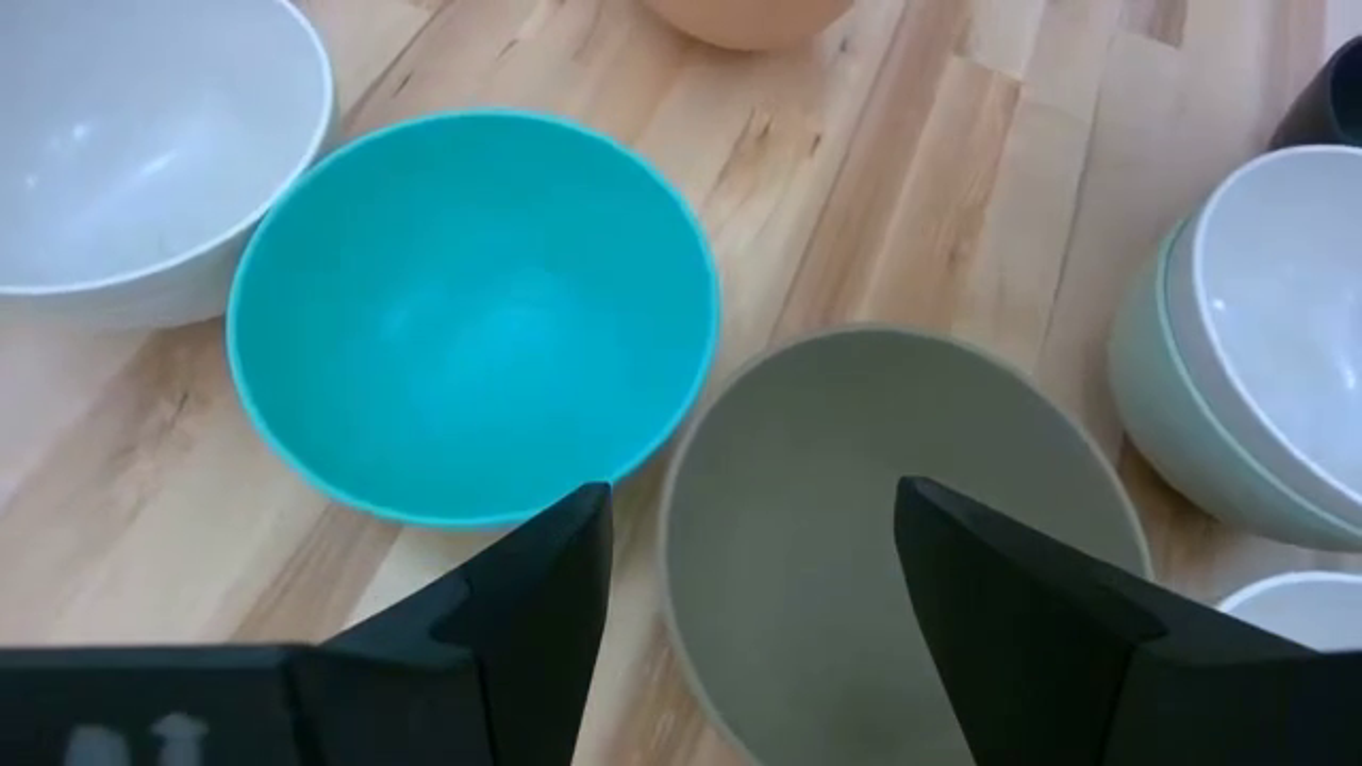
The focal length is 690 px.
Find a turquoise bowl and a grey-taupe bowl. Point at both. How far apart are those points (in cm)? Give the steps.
Turquoise bowl: at (475, 305), depth ≈ 28.0 cm
Grey-taupe bowl: at (867, 405), depth ≈ 25.0 cm
Difference in the image plane ≈ 15.6 cm
Depth difference = 28.0 − 25.0 = 3.0 cm
Distance = √(difference in the image plane² + depth difference²) = √(15.6² + 3.0²) = 15.9 cm
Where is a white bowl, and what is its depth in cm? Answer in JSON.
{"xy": [1265, 267], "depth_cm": 29.3}
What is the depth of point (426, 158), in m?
0.25
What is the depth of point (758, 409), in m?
0.23
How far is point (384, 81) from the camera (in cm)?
34.1
